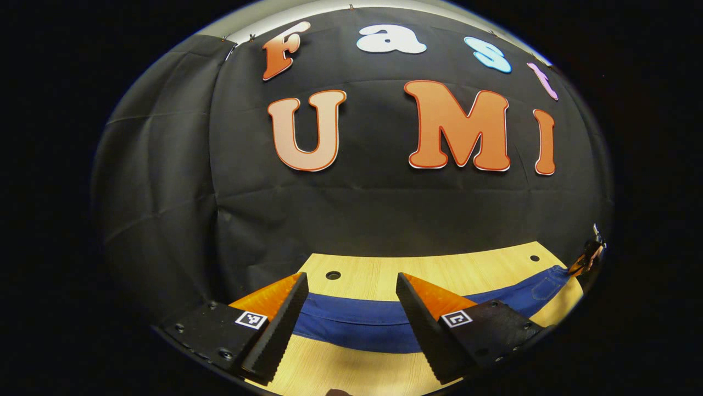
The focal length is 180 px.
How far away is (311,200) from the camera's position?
64.3 cm

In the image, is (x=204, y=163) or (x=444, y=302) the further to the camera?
(x=204, y=163)

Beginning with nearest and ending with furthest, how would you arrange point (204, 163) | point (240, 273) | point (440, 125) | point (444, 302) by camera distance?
point (444, 302)
point (440, 125)
point (204, 163)
point (240, 273)

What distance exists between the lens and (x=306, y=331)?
342 millimetres

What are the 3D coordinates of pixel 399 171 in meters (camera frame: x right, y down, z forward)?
(0.158, -0.108, 0.543)

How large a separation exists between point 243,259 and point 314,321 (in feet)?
1.76

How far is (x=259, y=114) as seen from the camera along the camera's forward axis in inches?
21.00

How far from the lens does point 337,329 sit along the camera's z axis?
0.35 metres

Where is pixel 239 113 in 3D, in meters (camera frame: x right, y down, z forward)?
(-0.457, -0.409, 0.529)

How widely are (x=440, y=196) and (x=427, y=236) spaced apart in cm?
19.5

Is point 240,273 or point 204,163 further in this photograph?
point 240,273

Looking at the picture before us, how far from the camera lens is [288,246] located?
2.442 feet

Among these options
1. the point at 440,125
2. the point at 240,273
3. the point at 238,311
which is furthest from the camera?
the point at 240,273

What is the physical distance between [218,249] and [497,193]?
3.994 feet

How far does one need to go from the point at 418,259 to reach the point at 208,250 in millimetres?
948

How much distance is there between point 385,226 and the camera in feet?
2.13

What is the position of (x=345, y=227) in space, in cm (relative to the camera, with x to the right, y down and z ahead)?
(-1.9, 11.8, 68.3)

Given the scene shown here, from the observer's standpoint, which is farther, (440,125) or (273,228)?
(273,228)

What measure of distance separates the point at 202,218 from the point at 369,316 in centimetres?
76.5

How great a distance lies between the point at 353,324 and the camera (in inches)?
14.70

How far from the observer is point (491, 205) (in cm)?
50.7

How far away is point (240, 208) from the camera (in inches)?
26.55

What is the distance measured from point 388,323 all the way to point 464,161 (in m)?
0.60
